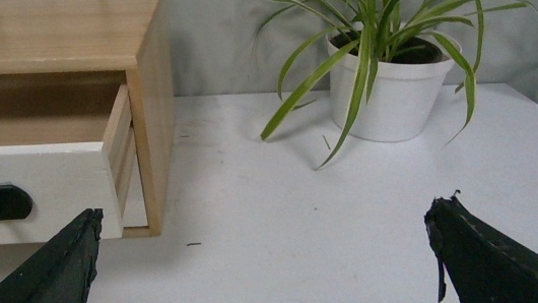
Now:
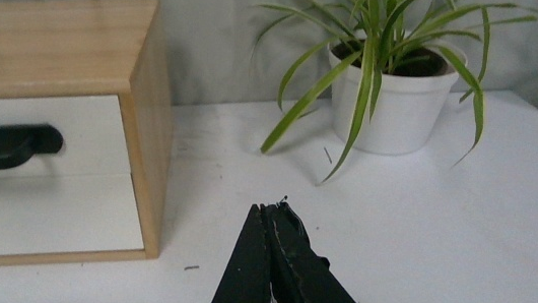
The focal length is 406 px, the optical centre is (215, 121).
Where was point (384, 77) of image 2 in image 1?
[380, 64]
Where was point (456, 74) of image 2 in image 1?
[451, 61]
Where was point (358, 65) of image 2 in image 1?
[355, 53]
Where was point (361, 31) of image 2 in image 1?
[359, 23]
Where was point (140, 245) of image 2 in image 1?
[144, 222]
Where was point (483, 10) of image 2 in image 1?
[477, 1]
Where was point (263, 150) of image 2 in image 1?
[263, 137]
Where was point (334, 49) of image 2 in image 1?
[332, 39]
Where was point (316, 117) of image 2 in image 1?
[315, 107]
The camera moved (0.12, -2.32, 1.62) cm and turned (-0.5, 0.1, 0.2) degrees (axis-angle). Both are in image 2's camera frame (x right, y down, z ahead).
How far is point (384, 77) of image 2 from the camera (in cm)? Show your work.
Match in image 1: (380, 64)
Lens distortion: small
Corrected for the turn = (380, 64) rotated by (0.5, -0.1, -0.2) degrees = (379, 60)
Disparity in y = 60 - 77 = -17 px
Pixels from centre = 60 - 121 = -61 px
Depth = (focal length * move down - pixels from centre * move ahead) / disparity = (406 * (-2.32) - (-61) * 1.62) / (-17) = (-941.92 - (-98.82)) / (-17) = -843.1 / (-17) = 49.6 cm
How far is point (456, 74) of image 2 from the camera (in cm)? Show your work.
Match in image 1: (451, 61)
Lens distortion: small
Corrected for the turn = (451, 61) rotated by (0.5, -0.1, -0.2) degrees = (450, 57)
Disparity in y = 57 - 74 = -17 px
Pixels from centre = 57 - 121 = -64 px
Depth = (focal length * move down - pixels from centre * move ahead) / disparity = (406 * (-2.32) - (-64) * 1.62) / (-17) = (-941.92 - (-103.68)) / (-17) = -838.24 / (-17) = 49.3 cm
